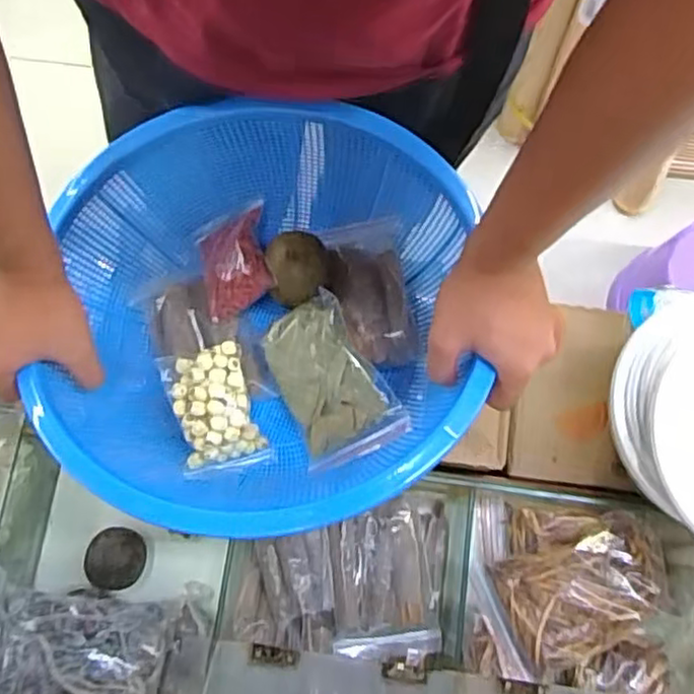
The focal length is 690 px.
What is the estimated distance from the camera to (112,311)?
2.108 feet

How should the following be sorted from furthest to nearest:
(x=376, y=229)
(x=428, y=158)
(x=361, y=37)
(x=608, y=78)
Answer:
1. (x=376, y=229)
2. (x=428, y=158)
3. (x=361, y=37)
4. (x=608, y=78)

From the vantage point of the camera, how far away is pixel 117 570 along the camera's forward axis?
63.6cm

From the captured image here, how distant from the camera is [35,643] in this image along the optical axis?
0.507m

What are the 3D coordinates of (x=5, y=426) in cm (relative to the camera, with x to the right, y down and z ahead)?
(-30.1, 7.0, 61.1)

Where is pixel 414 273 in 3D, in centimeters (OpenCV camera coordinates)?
(5.8, -6.4, 60.1)

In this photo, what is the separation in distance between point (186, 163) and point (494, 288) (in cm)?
28.3

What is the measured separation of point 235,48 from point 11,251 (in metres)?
0.204

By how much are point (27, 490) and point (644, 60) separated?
0.608 m

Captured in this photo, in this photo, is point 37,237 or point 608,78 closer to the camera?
point 608,78

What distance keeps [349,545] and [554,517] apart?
0.628 feet

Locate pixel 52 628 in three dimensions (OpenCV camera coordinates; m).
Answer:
(-0.219, 0.209, 0.515)

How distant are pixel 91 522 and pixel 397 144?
18.14 inches

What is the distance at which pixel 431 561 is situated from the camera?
65.1cm

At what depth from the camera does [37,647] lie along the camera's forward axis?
0.506 meters

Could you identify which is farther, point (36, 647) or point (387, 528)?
point (387, 528)

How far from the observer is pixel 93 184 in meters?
0.551

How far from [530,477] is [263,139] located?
1.339ft

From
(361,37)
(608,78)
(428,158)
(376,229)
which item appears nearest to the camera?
(608,78)

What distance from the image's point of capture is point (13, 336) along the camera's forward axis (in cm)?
50.0

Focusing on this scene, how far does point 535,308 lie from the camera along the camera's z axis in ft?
1.585

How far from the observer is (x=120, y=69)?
558 mm
